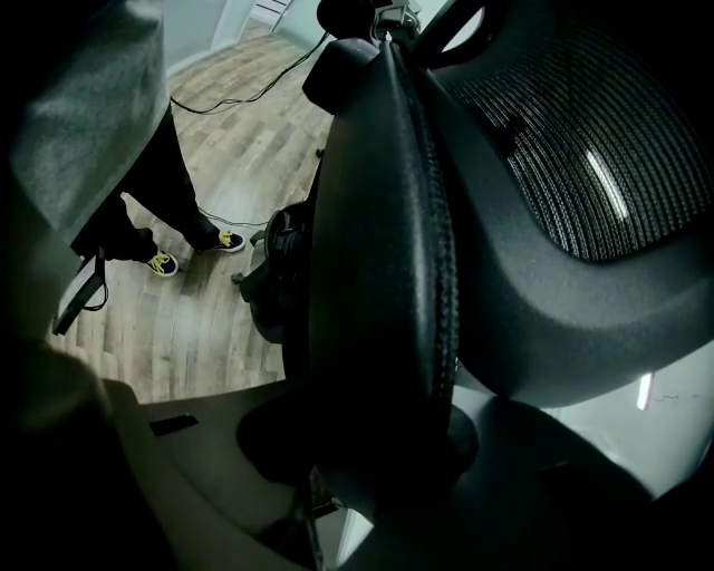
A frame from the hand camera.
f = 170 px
How far off is pixel (286, 216) from pixel (212, 384)? I need it in m.
A straight line from pixel (212, 384) to pixel (286, 216) would be 0.94 m long.

Of the two, pixel (271, 168) and pixel (212, 384), which is closest to the camera?
Measured from the camera, the closer of pixel (271, 168) and pixel (212, 384) is pixel (212, 384).

Work out which of pixel (286, 216) and pixel (254, 339) is closer to the camera.
Between pixel (286, 216) and pixel (254, 339), the one that comes first in depth is pixel (286, 216).

Please tell me the depth of pixel (299, 183) as seen from the camera. I need it in m.
The camera sees pixel (299, 183) at a depth of 1.11 m.

